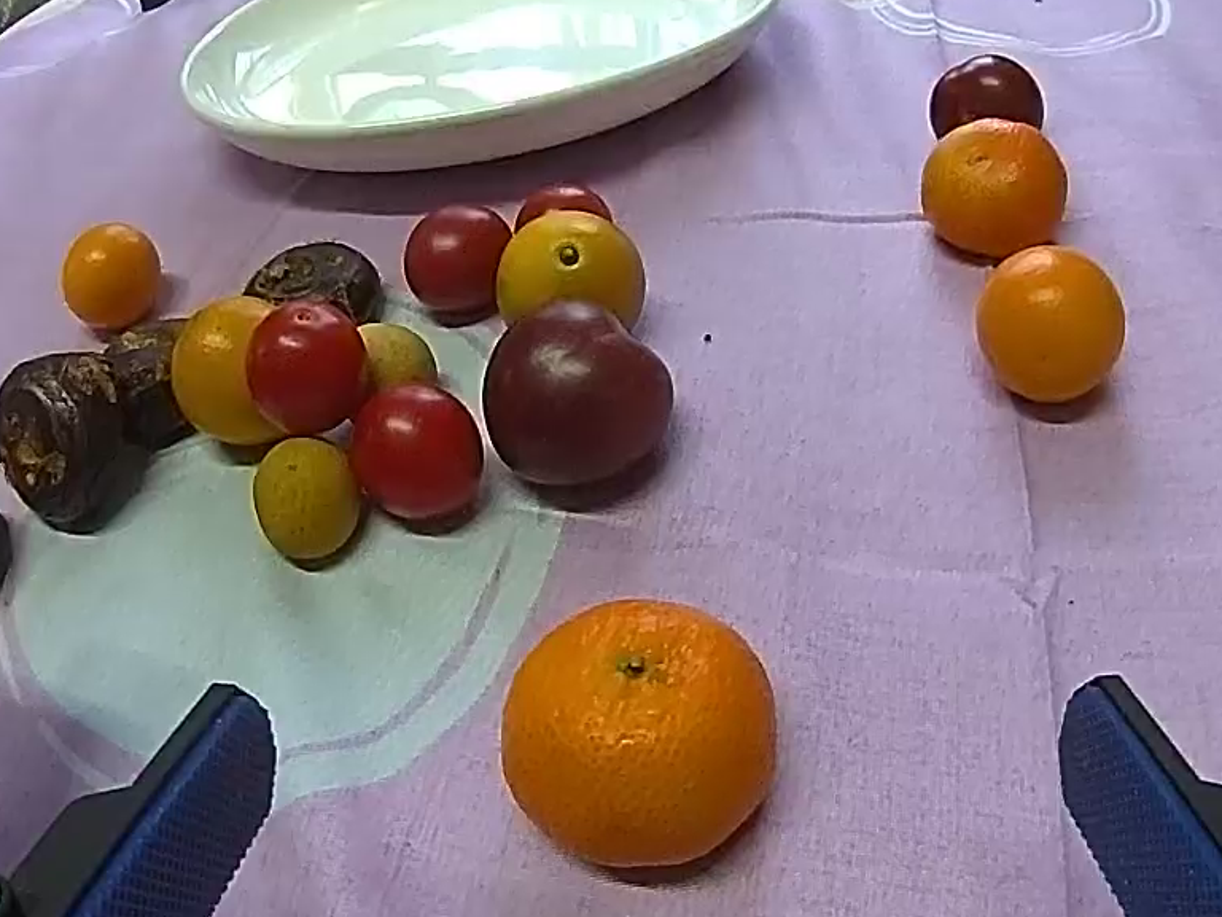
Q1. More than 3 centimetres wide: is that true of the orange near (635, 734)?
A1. Yes.

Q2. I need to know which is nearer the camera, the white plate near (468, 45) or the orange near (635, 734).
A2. The orange.

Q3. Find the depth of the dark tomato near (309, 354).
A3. 20.4 centimetres.

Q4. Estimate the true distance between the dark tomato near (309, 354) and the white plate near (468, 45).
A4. 25.8 centimetres.

